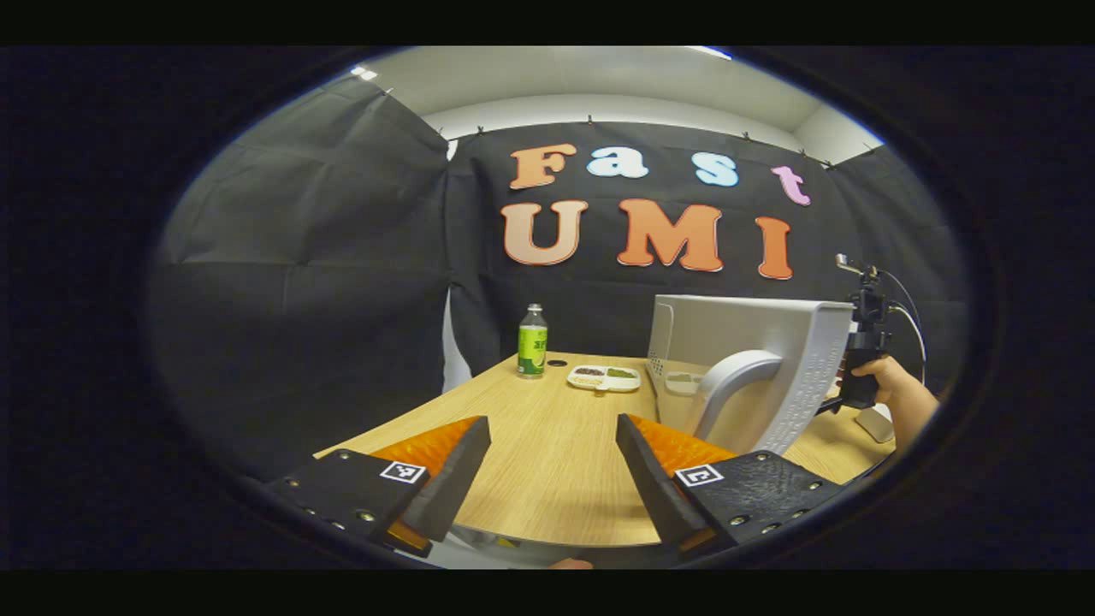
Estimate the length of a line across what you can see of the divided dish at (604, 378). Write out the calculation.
True size ≈ 17.1 cm
Edges: (566, 376), (641, 380)
Size in the image = √((641 − 566)² + (380 − 376)²) = 75 px
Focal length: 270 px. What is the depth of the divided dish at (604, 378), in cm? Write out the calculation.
Distance = focal length × true size ÷ size in the image = 270 × 17.1 ÷ 75 = 61.6 cm
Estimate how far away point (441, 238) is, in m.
1.078
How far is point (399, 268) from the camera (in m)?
0.848
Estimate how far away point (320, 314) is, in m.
0.551
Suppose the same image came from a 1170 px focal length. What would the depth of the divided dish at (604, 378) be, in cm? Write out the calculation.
Distance = focal length × true size ÷ size in the image = 1170 × 17.1 ÷ 75 = 266.8 cm
